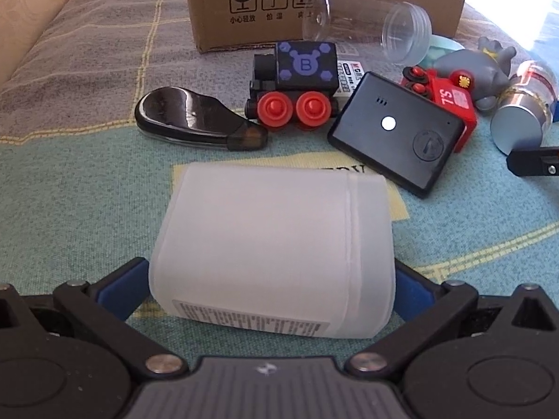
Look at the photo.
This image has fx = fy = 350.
1. Would the black toy train at (299, 84) have a bigger row number than the white plastic bottle at (275, 248) in an image array where row 0 is the top?
[a] no
[b] yes
a
2. Working leftmost-first in the camera view, which should be grasped before the other, the red toy train at (448, 98) or the white plastic bottle at (275, 248)?
[a] the white plastic bottle
[b] the red toy train
a
3. Looking at a transparency of this image from the side where it reads correctly, is the red toy train at (448, 98) to the right or left?
[a] right
[b] left
a
4. With equal real widths, which would appear wider in the image: the black toy train at (299, 84) or the white plastic bottle at (275, 248)?
[a] the white plastic bottle
[b] the black toy train
a
5. If a fog effect that thickens with distance were added to this image, which of the white plastic bottle at (275, 248) or the red toy train at (448, 98) would stay more clearly visible?
[a] the white plastic bottle
[b] the red toy train
a
6. Tapping the black glossy case at (191, 117) on its right edge sends it which way, toward the centre or away from the centre of the image?
[a] away from the centre
[b] toward the centre
a
